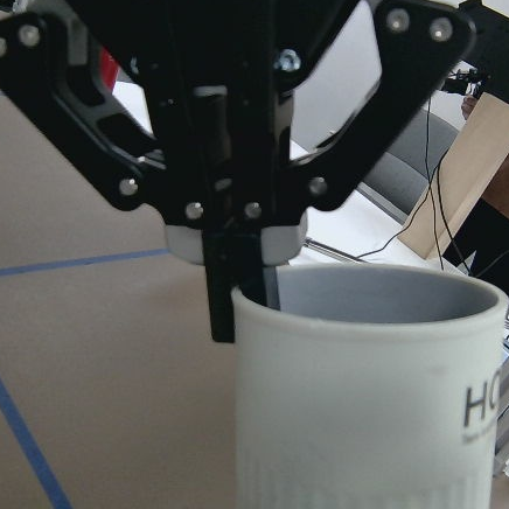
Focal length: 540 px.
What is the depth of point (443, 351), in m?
0.131
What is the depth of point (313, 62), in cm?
13.4
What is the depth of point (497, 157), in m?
1.203
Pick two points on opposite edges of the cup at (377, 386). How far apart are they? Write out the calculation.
Real size ≈ 7.2 cm
Endpoints: (236, 386), (497, 386)
Size in pixels = 497 − 236 = 261 px
